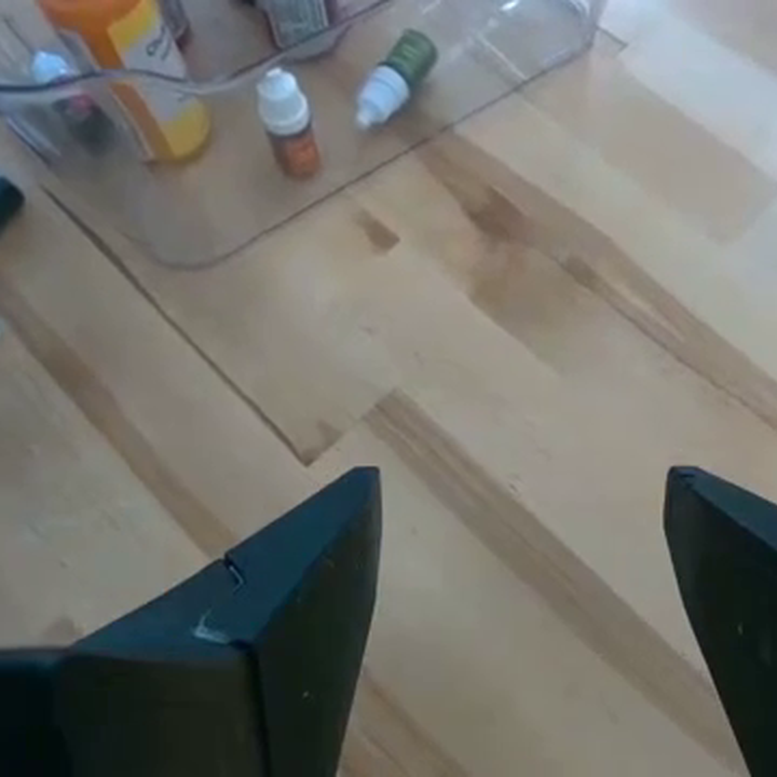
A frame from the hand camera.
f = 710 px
### Estimate how much forward motion is left before the fingertips draw even with the orange bottle.
(A) 11 centimetres (B) 37 centimetres (C) 17 centimetres (D) 25 centimetres
(C)

### To line the hand up with the orange bottle, how far left or right, and how far up or down?
(A) left 13 centimetres, down 8 centimetres (B) left 13 centimetres, up 8 centimetres (C) right 13 centimetres, up 8 centimetres (D) right 13 centimetres, down 8 centimetres
(B)

